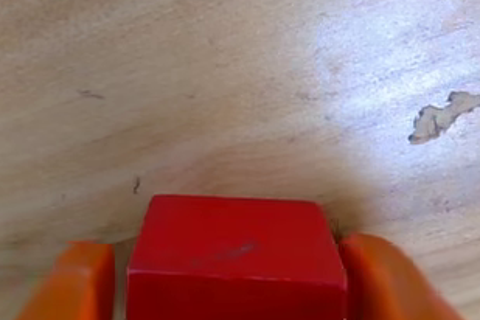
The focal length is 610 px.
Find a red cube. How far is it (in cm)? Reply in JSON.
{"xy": [236, 280], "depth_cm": 10.7}
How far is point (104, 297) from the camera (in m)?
0.128
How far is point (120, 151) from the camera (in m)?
0.143
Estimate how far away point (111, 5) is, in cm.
13.0
